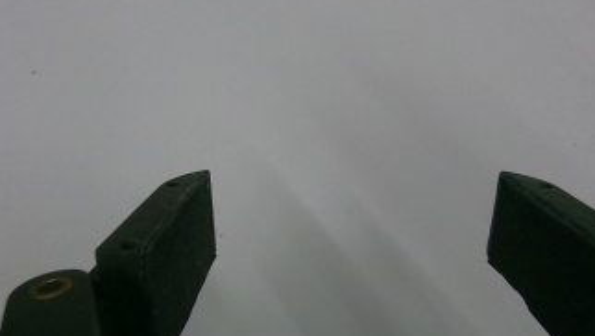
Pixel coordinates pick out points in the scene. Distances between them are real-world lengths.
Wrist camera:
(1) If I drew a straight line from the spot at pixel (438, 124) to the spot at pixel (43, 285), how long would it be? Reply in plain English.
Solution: I'd say 0.14m.
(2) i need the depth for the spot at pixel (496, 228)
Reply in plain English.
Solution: Estimated at 0.09m.
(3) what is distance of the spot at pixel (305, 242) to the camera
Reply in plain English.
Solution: It's 0.13m away.
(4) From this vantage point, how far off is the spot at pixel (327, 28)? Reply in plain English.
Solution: Approximately 0.18m.
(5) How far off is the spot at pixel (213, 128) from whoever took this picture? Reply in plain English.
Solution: It's 0.15m away.
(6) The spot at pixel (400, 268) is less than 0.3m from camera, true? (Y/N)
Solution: Y.
